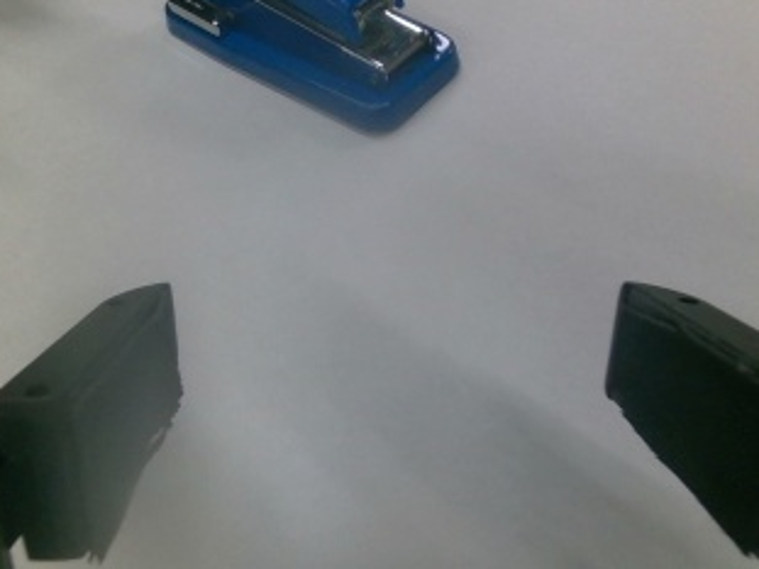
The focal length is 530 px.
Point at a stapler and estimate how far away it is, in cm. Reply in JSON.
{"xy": [320, 37], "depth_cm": 18.8}
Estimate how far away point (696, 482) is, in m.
0.08
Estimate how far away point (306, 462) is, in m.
0.13
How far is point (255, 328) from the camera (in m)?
0.15
